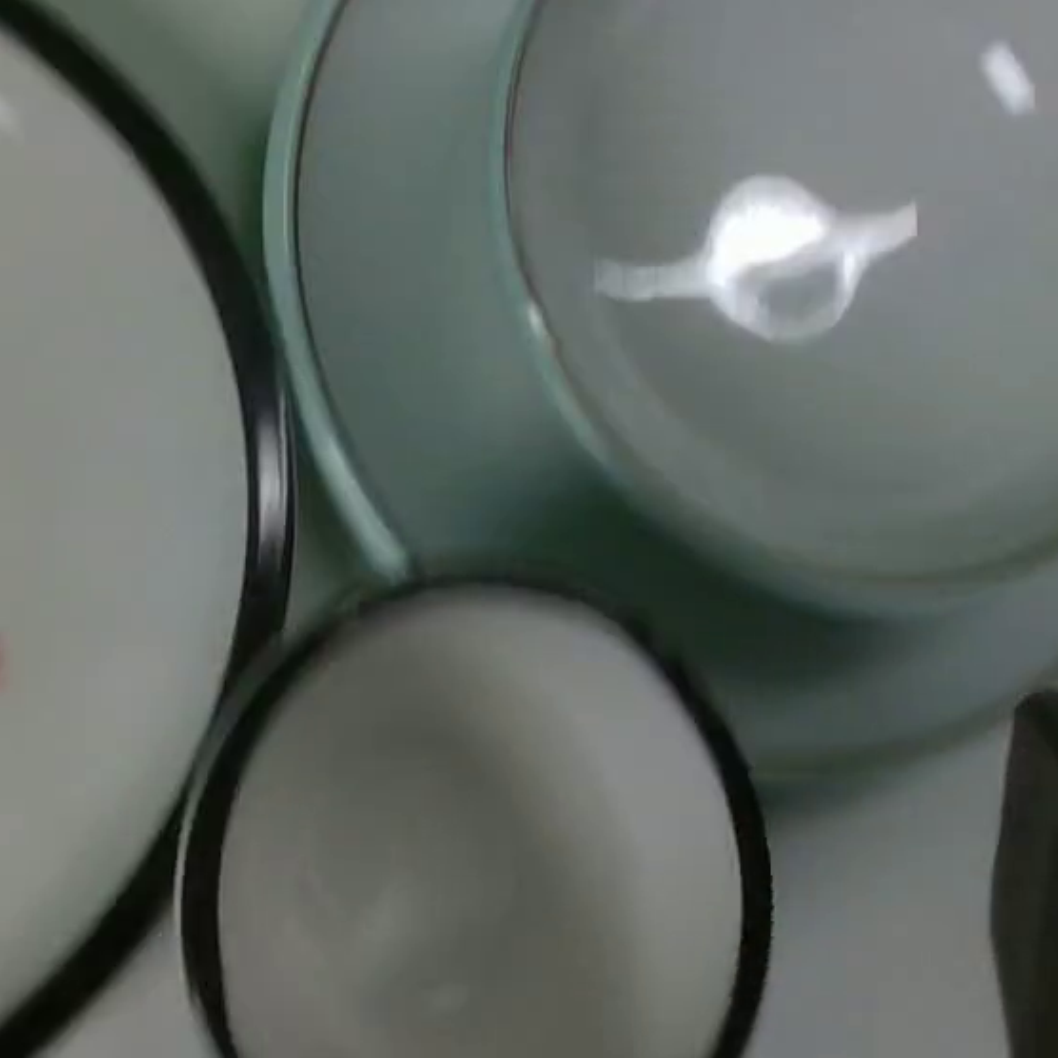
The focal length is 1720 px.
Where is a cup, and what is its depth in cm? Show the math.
Location: (474, 842)
Endpoints: (187, 819), (760, 819)
Span in pixels = 760 - 187 = 573 px
Actual span ≈ 7.4 cm
Distance = focal length · actual span / span in pixels = 1720 · 7.4 / 573 = 22.2 cm
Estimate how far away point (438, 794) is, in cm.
23.5
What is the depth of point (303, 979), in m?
0.215
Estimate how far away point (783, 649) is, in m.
0.296
